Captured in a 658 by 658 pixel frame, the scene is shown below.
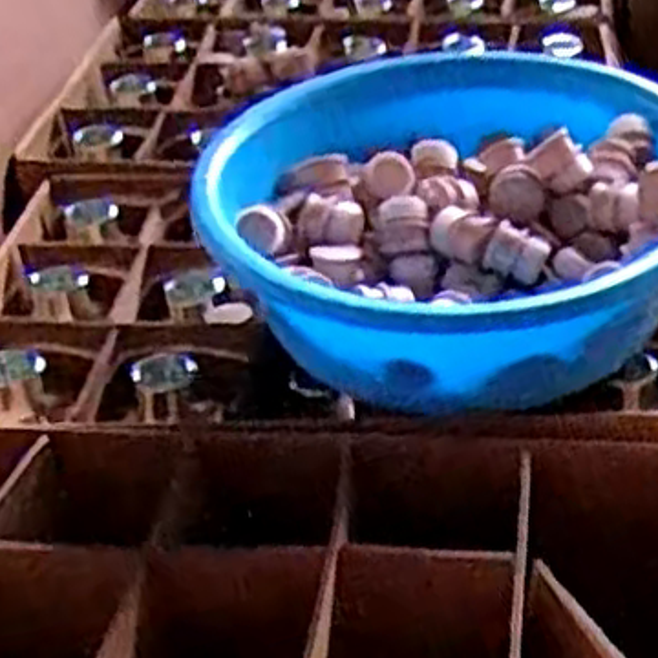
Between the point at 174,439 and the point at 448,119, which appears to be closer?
the point at 174,439

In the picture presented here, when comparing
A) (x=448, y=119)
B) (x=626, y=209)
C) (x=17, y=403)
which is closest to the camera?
(x=626, y=209)

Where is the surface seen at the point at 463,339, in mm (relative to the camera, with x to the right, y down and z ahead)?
(84, 6, 717)

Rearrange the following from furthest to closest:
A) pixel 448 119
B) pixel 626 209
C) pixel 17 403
pixel 448 119, pixel 17 403, pixel 626 209

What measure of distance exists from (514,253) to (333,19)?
2.256ft

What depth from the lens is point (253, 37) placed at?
1.36 m

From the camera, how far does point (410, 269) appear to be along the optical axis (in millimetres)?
870

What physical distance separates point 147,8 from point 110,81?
0.22 m

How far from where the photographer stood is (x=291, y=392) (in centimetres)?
86.0

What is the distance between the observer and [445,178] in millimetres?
893

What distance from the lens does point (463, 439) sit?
813mm

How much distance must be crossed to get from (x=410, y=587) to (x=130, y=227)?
0.53m

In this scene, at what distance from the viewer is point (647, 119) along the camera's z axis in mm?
905

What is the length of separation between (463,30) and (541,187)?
1.979 feet

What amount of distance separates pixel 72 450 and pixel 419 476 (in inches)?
9.73

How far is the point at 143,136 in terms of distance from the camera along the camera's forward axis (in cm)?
122.7

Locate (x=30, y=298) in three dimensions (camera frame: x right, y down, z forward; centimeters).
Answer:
(-24.0, -2.4, 99.1)

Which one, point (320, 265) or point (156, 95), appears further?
point (156, 95)

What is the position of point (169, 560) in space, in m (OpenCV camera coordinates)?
(-0.100, 0.148, 0.754)

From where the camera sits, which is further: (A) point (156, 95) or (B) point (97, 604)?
(A) point (156, 95)

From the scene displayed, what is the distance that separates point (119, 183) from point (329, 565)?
1.768 ft

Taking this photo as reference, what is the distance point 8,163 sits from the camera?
1.17 metres

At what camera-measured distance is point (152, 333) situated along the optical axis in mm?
951
